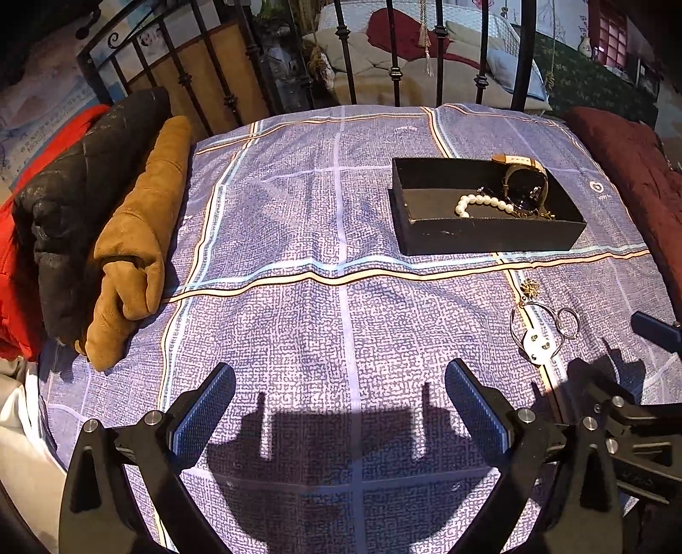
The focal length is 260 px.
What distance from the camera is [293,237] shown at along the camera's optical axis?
22.3cm

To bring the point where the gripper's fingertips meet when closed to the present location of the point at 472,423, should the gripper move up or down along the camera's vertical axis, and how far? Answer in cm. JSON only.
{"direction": "down", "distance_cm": 1.7}

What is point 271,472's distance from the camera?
0.439 ft

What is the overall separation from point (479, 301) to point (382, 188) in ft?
0.53

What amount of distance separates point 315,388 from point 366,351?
0.142 ft

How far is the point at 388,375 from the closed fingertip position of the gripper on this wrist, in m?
0.05

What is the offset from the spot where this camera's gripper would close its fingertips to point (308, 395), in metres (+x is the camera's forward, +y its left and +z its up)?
(0.033, 0.021, -0.038)

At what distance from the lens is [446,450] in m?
0.13

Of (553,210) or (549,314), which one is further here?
(553,210)

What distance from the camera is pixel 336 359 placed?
0.577 ft

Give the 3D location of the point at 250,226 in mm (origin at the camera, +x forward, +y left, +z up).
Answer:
(261, 95, 65)

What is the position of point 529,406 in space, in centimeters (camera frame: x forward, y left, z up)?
(13.5, -13.3, -8.5)

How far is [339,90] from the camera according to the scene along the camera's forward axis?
87.9cm

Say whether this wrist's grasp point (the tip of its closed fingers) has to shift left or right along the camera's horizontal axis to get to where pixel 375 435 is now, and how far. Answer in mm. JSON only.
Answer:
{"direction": "right", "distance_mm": 22}

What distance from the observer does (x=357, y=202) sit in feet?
0.84

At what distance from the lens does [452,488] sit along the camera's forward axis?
0.12 metres

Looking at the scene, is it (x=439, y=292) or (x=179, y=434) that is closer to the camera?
(x=179, y=434)

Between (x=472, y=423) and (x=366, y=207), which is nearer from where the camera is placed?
(x=472, y=423)

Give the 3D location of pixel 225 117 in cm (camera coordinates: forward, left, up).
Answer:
(60.7, 34.4, 50.6)

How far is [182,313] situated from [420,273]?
0.21 m

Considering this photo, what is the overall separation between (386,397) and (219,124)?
839 millimetres

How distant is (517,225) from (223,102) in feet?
2.56

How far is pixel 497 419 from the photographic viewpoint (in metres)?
0.07

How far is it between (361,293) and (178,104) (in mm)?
835

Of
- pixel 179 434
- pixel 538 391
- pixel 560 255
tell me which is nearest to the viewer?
pixel 179 434

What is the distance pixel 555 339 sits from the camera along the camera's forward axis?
157mm

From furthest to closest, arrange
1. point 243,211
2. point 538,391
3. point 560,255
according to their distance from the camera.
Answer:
point 243,211 > point 560,255 > point 538,391
